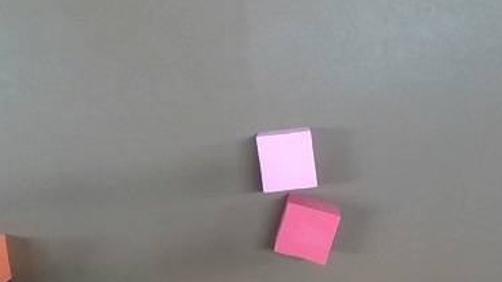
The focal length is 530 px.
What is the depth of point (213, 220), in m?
0.642
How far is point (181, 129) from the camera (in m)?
0.620
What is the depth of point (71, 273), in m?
0.665
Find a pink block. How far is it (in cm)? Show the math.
Position in the image: (311, 220)
Edges: (280, 221), (334, 237)
Apparent size = sqrt((334 - 280)**2 + (237 - 221)**2) = 56 px
Actual size ~ 6.1 cm
Depth = focal length * actual size / apparent size = 530 * 6.1 / 56 = 57.7 cm
